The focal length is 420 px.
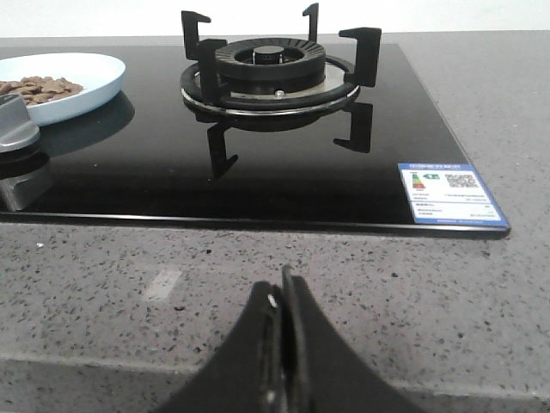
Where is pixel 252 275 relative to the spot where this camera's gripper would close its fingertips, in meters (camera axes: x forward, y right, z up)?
(0.084, -0.012, -0.006)

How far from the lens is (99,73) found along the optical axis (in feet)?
1.47

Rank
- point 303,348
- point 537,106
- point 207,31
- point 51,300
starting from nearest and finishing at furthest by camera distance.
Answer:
point 303,348, point 51,300, point 537,106, point 207,31

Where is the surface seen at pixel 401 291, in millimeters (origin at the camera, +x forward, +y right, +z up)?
(189, 58, -42)

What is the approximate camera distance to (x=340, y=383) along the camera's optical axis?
6.8cm

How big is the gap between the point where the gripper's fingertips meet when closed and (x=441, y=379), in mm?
76

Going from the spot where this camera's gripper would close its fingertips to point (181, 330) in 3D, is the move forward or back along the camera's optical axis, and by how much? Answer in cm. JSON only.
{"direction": "forward", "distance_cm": 5.8}

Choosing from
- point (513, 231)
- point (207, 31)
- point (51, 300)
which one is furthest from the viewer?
point (207, 31)

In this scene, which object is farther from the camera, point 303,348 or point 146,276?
point 146,276

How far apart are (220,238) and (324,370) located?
0.518ft

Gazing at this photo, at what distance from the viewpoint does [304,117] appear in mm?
352

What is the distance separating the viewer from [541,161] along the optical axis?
0.29 m

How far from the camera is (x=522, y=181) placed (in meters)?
0.27

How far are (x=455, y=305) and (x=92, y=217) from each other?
0.629ft

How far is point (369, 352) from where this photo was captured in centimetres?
16.3

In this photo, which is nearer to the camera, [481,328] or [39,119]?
[481,328]

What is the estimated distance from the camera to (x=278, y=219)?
23.0 cm

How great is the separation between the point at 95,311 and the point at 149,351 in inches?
1.42

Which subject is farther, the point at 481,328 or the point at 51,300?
the point at 51,300

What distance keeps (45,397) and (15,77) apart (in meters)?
0.40

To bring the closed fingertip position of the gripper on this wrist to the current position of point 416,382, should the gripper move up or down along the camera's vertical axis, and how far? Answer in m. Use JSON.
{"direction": "down", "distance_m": 0.034}

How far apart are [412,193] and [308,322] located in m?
0.17

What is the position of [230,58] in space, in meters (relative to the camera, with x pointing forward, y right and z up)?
(0.401, -0.039, 0.130)

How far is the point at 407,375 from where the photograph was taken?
15.5cm

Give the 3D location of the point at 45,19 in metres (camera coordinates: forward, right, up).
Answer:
(0.699, -0.370, 0.290)

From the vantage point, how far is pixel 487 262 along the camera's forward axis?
0.668 ft

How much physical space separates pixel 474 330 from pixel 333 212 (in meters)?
0.09
